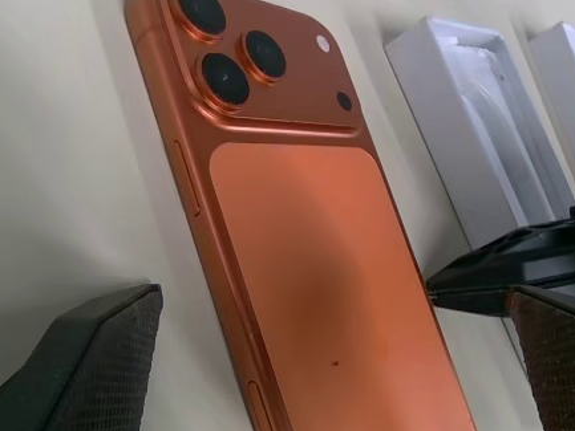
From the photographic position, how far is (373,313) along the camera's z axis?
0.14 meters

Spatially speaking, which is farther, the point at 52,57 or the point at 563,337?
the point at 52,57

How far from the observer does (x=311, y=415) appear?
11.0cm

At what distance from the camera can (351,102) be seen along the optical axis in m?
0.17

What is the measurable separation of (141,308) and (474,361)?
0.463 feet

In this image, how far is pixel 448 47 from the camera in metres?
0.23

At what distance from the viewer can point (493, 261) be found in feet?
0.56

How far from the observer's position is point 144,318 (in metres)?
0.09

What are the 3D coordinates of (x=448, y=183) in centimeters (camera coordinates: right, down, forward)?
(6.7, -1.3, 22.0)

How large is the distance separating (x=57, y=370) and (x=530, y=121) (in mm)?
273

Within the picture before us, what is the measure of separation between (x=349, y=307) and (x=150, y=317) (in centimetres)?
5.5

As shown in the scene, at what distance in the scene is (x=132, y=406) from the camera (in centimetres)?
8.3

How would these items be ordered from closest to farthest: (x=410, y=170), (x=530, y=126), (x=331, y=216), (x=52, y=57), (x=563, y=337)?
1. (x=563, y=337)
2. (x=52, y=57)
3. (x=331, y=216)
4. (x=410, y=170)
5. (x=530, y=126)

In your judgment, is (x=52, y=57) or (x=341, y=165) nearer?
(x=52, y=57)

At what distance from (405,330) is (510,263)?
0.164ft

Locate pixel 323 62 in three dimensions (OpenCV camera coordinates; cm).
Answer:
(1.1, -4.7, 16.4)

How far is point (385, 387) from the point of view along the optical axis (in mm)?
130

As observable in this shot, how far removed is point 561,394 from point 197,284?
0.07 m

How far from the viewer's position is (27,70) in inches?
4.12

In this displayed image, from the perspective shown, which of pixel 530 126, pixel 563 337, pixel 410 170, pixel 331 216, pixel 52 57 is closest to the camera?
pixel 563 337

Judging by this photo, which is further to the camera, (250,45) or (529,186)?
(529,186)

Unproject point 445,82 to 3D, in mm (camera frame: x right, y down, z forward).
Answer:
(64, -53, 214)
